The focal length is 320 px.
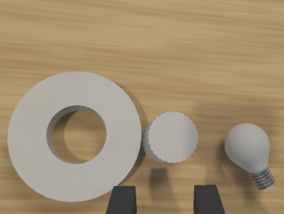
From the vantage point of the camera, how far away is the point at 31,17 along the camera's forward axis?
0.202m

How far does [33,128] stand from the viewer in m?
0.173

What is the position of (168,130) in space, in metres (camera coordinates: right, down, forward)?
(0.014, 0.013, 0.170)

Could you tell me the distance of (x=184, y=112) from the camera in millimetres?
204

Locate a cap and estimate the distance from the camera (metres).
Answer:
(170,138), 0.169 metres

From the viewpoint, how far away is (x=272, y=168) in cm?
20.5

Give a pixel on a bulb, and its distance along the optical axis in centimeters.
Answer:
[250,152], 17.9 centimeters

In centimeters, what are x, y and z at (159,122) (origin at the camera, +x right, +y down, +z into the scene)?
(1.0, 0.8, 17.0)

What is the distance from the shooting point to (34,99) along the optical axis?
0.175 m

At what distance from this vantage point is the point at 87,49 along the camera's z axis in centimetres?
20.3

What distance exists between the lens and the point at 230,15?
0.220 m

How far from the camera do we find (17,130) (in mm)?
172
